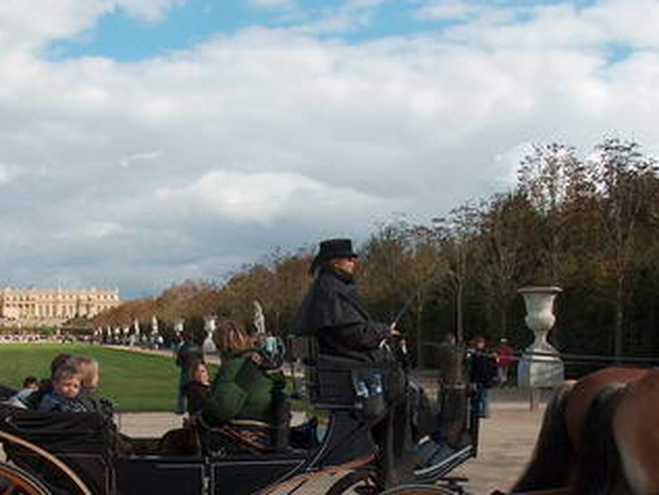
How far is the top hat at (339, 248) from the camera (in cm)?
793.3
